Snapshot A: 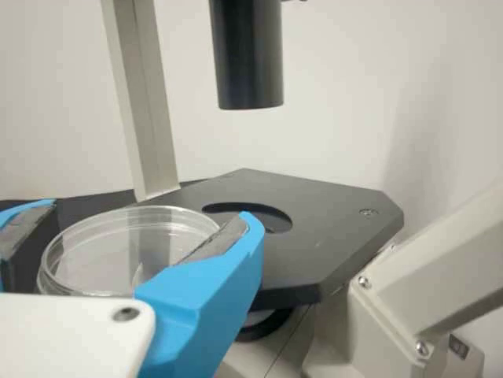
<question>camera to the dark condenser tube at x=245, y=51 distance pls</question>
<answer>22.2 cm</answer>
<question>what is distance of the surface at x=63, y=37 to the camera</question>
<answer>86.7 cm</answer>
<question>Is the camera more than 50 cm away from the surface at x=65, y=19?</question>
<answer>yes</answer>
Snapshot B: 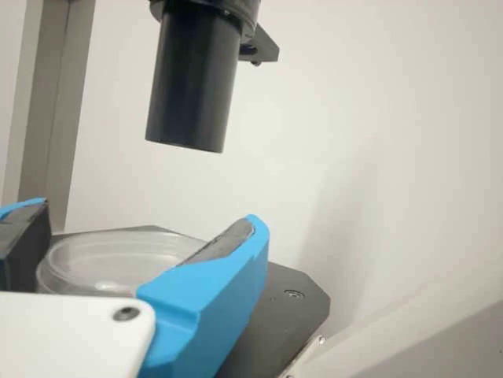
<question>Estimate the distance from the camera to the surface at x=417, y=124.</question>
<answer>35.9 cm</answer>
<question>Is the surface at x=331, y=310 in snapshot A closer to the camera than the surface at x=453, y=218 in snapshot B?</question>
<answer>yes</answer>
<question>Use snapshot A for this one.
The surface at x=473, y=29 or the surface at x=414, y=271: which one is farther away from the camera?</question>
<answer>the surface at x=473, y=29</answer>
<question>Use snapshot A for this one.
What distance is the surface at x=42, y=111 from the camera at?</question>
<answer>91.8 cm</answer>
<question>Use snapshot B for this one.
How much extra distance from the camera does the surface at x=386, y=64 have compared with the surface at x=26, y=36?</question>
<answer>11.8 cm</answer>
